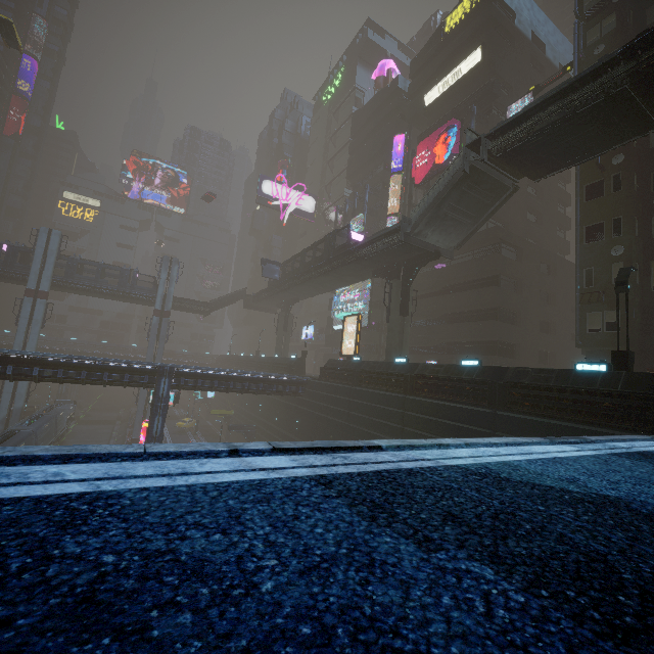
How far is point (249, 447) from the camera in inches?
136

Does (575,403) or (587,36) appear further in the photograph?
(587,36)

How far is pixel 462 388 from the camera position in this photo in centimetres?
1778

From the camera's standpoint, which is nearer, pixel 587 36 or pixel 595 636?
pixel 595 636

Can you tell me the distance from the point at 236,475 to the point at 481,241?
107ft

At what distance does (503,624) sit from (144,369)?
28.3 metres

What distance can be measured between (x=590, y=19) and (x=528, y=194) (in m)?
13.7

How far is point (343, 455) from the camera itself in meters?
3.70

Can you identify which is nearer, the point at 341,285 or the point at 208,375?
the point at 208,375

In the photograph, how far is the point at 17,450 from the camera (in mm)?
2627

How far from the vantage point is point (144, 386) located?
2573 cm

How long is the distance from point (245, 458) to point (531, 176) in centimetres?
2424

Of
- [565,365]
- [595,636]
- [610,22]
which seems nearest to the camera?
[595,636]

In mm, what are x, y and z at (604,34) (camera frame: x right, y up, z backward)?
(19514, 20592, -23000)

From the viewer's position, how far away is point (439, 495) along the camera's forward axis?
266 cm

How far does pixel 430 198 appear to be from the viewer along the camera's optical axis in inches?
902

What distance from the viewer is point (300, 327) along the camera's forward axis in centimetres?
7219

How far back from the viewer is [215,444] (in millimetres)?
3445

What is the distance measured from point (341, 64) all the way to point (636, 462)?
3734 inches

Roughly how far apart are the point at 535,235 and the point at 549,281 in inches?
216

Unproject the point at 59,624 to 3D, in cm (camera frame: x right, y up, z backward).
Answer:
(-87, -97, -107)

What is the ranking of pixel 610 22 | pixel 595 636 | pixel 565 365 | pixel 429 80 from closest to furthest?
1. pixel 595 636
2. pixel 610 22
3. pixel 565 365
4. pixel 429 80

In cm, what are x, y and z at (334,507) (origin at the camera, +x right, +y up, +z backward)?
(5, -122, -221)
